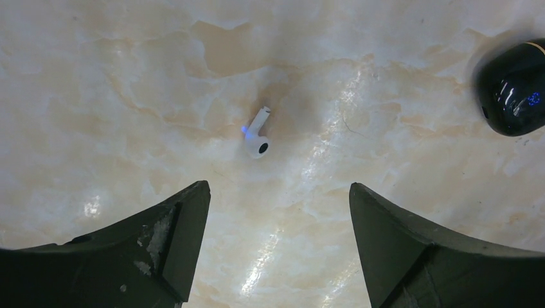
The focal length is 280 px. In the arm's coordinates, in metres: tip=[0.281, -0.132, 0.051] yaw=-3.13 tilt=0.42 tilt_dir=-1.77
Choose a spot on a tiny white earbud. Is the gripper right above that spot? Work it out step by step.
Tiny white earbud: pixel (256, 142)
Spot straight below the gripper: (271, 156)
Offset right in the image ≈ -0.010 m
Offset up in the image ≈ 0.010 m
Image right, in the arm's axes = (cos(yaw), sin(yaw)) = (cos(-3.13), sin(-3.13)) = (-1.000, -0.012)
Image up, in the arm's axes = (-sin(yaw), cos(yaw)) = (0.012, -1.000)
Move = offset right × image right + offset up × image up = -0.010 × (-1.000, -0.012) + 0.010 × (0.012, -1.000) = (0.010, -0.010) m
Target = tip + move = (0.281, -0.132) + (0.010, -0.010) = (0.291, -0.142) m
Length of the move = √(0.010² + (-0.010)²) = 0.014 m
Lined up (within 0.02 m)? 0.014 < 0.02, so yes
